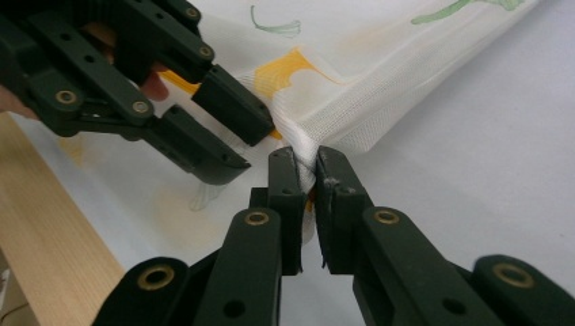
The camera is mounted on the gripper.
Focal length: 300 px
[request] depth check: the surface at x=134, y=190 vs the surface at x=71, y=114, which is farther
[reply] surface at x=134, y=190
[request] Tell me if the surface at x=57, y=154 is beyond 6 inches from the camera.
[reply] yes
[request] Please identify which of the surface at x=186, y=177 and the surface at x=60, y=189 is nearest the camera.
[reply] surface at x=186, y=177
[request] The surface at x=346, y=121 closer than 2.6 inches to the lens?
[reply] no
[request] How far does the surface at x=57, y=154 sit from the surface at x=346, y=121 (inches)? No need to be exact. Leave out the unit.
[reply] 9
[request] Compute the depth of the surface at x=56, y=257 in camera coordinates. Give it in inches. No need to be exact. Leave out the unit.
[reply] 8
